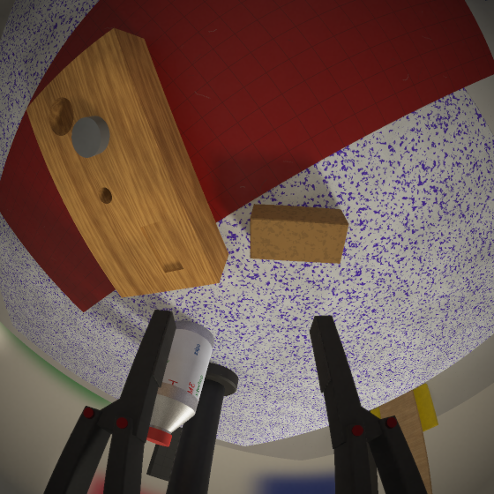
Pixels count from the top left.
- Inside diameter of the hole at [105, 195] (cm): 1.4
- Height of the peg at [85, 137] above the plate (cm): 1.0
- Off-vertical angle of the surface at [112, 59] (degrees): 90
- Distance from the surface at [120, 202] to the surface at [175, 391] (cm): 19.3
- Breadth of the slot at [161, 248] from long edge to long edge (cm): 1.9
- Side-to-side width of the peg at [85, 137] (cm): 3.0
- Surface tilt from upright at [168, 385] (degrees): 0
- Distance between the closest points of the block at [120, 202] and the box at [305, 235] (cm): 2.7
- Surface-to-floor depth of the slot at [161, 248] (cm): 0.3
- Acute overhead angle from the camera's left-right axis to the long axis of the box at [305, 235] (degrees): 1
